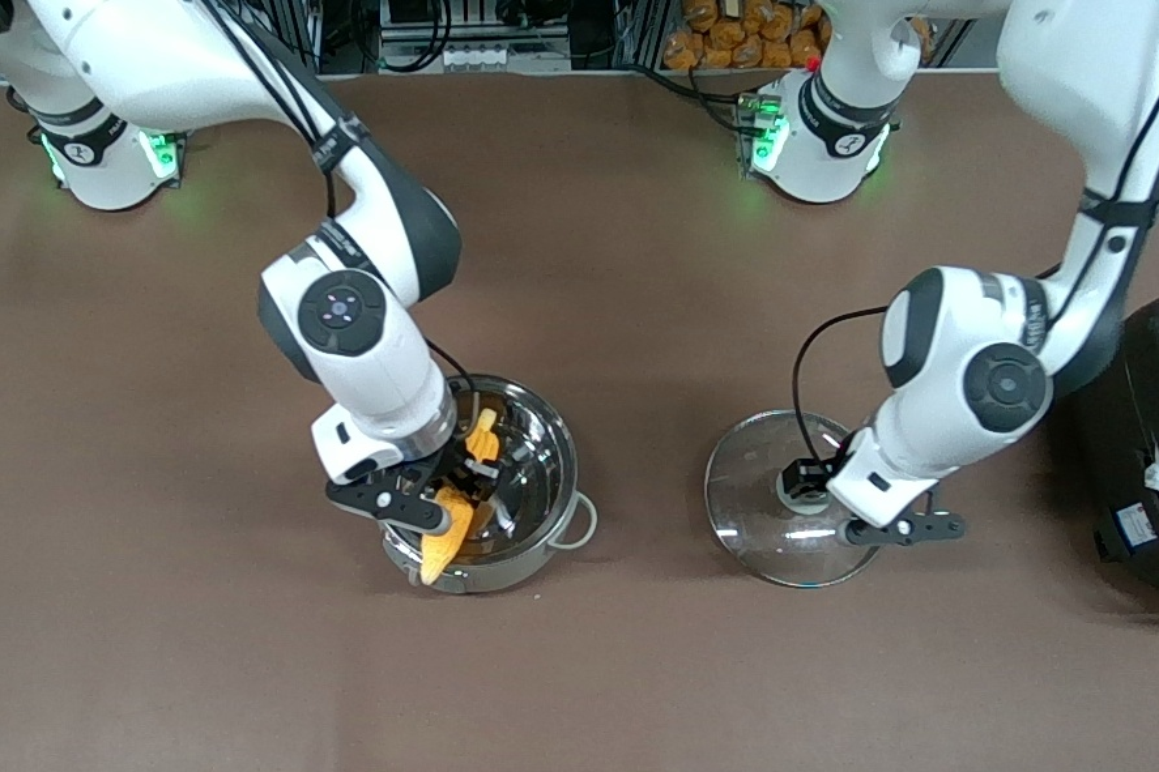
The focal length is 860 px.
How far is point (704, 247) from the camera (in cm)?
123.5
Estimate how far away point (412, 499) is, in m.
0.762
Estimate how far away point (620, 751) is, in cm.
100.0
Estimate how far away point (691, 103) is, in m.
1.325
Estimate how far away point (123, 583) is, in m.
1.084
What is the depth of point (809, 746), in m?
0.997
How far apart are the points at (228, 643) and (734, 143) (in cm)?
102.6
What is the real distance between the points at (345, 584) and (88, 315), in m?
0.548
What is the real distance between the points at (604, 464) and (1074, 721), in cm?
61.8
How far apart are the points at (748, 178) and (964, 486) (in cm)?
53.1
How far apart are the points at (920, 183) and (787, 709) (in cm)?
80.2
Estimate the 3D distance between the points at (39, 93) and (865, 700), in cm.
124.5
